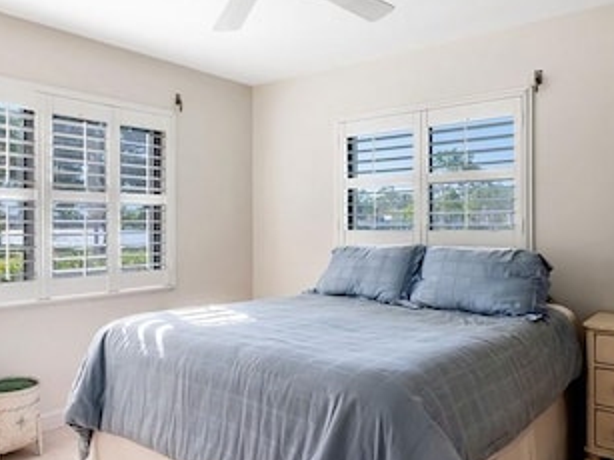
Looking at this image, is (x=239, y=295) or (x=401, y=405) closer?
(x=401, y=405)

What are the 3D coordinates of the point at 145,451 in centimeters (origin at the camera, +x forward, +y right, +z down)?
(214, -65, 89)

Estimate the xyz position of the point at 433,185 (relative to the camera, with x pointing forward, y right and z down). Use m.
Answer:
(3.79, 0.85, -0.29)

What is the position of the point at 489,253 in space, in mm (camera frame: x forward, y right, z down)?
(3083, 1006, 137)

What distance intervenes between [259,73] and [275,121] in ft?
1.40

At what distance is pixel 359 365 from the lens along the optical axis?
5.59ft

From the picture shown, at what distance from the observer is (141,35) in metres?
3.62

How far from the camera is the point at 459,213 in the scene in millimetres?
3661

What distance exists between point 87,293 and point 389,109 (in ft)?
7.98

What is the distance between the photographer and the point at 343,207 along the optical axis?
422 centimetres

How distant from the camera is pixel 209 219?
176 inches

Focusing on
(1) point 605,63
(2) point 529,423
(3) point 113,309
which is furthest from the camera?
(3) point 113,309

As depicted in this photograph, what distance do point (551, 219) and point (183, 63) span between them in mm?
2792

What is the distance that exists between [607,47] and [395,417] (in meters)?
2.67

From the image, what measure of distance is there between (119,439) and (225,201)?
2610mm

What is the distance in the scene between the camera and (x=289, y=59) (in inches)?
163

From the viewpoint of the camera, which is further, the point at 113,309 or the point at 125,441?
the point at 113,309

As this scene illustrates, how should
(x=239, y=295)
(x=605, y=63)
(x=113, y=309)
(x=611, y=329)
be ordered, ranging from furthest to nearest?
(x=239, y=295), (x=113, y=309), (x=605, y=63), (x=611, y=329)

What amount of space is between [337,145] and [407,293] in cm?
149

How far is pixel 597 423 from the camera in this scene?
2.70 m

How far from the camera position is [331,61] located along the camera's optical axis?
4200 mm

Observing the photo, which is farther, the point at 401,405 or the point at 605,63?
the point at 605,63

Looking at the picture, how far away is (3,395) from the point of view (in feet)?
9.39
